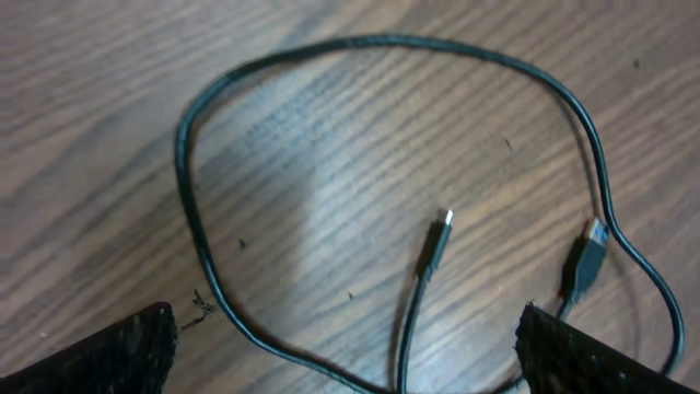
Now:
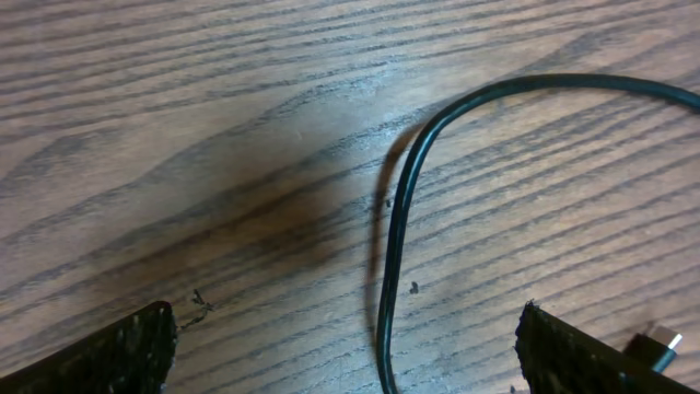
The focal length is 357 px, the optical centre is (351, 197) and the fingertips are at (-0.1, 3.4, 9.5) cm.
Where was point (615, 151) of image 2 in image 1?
[365, 93]
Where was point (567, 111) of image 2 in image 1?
[314, 74]
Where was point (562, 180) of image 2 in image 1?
[331, 126]
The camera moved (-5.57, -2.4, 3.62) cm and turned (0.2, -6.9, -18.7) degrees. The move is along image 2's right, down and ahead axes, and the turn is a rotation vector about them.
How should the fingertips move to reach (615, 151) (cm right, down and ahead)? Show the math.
Match in image 1: (365, 93)
Lens distortion: small
Without the rotation = (365, 93) rotated by (-0.2, 6.9, 18.7) degrees = (441, 110)
Shift in x = 441 - 615 = -174 px
Pixels from centre = 441 - 351 = 90 px
Depth = (focal length * move right - pixels from centre * move ahead) / shift = (357 * (-5.57) - 90 * 3.62) / (-174) = (-1988.49 - 325.8) / (-174) = -2314.29 / (-174) = 13.3 cm
Right of the camera ~ 10.0 cm
Down from the camera ~ -1.8 cm
Offset = (right, down, depth) - fingertips = (10.0, -1.8, 13.3) - (-0.1, 3.4, 9.5) = (10.1, -5.2, 3.8) cm
Between the fingers? no
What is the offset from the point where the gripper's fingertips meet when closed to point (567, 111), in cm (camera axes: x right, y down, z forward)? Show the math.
Match in image 1: (314, 74)
Lens distortion: small
Without the rotation = (314, 74) rotated by (-0.2, 6.9, 18.7) degrees = (398, 77)
Shift in x = 398 - 567 = -169 px
Pixels from centre = 398 - 351 = 47 px
Depth = (focal length * move right - pixels from centre * move ahead) / shift = (357 * (-5.57) - 47 * 3.62) / (-169) = (-1988.49 - 170.14) / (-169) = -2158.63 / (-169) = 12.8 cm
Right of the camera = (x - centre x) * depth / focal length = (567 - 351) * 12.8 / 357 = 7.7 cm
Down from the camera = (y - centre y) * depth / focal length = (111 - 197) * 12.8 / 357 = -3.1 cm
Offset = (right, down, depth) - fingertips = (7.7, -3.1, 12.8) - (-0.1, 3.4, 9.5) = (7.8, -6.5, 3.3) cm
Between the fingers? no
